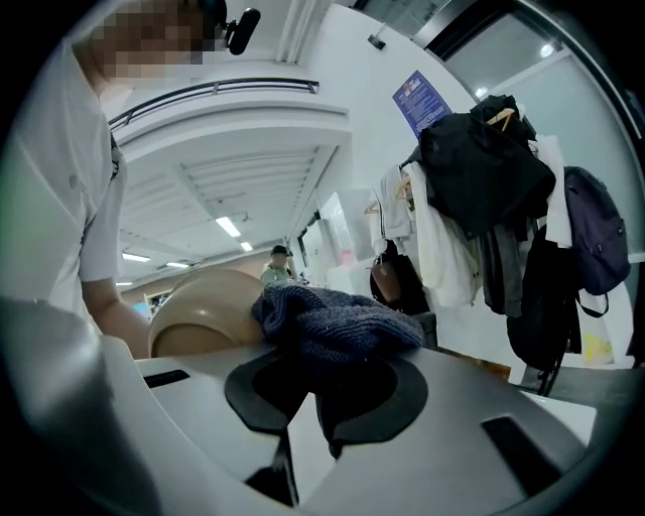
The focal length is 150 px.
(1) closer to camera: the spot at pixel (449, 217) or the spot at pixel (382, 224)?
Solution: spot at pixel (449, 217)
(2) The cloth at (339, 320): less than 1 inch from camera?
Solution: nope
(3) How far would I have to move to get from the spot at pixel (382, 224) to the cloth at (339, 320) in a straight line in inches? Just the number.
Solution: 37.3
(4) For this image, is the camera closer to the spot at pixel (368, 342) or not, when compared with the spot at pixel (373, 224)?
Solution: yep
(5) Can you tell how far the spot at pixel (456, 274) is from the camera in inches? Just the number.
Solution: 21.9
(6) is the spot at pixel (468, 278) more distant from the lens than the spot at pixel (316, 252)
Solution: nope
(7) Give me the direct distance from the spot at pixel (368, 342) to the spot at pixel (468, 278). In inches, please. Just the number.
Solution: 32.3
